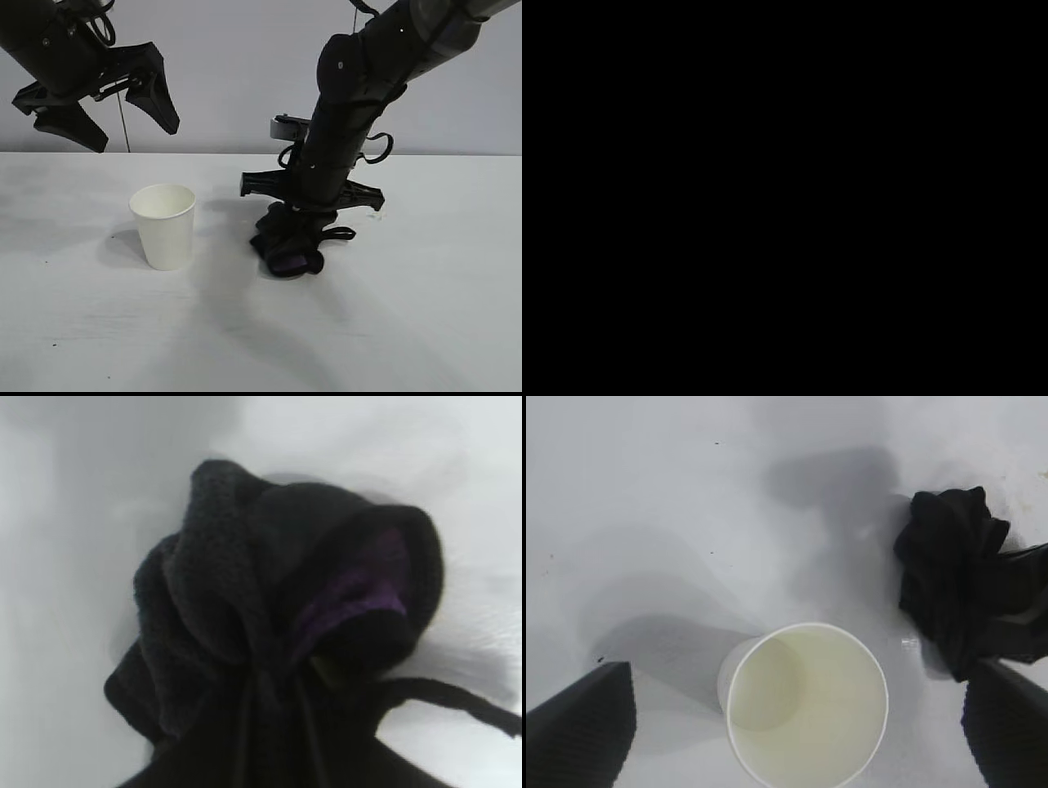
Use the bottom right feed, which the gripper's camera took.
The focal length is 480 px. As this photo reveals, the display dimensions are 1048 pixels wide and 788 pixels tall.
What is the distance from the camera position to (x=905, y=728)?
0.285 meters

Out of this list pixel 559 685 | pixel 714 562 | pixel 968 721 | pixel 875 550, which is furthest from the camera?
pixel 875 550

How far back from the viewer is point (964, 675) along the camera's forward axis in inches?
11.50

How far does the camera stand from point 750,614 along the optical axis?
259 mm

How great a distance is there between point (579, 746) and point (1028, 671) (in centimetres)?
28.8

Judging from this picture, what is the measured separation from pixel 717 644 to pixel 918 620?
12.1 centimetres

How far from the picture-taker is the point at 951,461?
0.988ft

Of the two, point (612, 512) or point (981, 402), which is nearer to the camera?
point (612, 512)

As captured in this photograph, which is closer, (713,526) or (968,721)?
(968,721)

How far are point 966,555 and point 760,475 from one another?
12.8cm

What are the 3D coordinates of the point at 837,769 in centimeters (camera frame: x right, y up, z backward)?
(2.1, -7.5, -20.2)

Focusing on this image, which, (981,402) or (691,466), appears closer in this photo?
(691,466)

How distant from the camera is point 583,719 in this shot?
0.324 feet

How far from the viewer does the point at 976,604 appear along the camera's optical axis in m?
0.271

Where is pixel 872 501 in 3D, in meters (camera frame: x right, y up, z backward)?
(0.052, 0.055, -0.285)

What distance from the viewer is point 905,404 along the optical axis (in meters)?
0.295

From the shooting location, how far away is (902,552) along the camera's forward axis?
28.5 centimetres

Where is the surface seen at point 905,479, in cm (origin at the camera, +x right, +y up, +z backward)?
(7.4, 7.0, -29.3)

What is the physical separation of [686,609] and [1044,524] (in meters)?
0.239

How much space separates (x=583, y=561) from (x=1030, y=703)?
207mm

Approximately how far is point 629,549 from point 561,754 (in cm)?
16.3

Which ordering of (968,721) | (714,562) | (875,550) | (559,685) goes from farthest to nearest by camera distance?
(875,550) → (714,562) → (559,685) → (968,721)

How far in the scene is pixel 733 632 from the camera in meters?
0.256
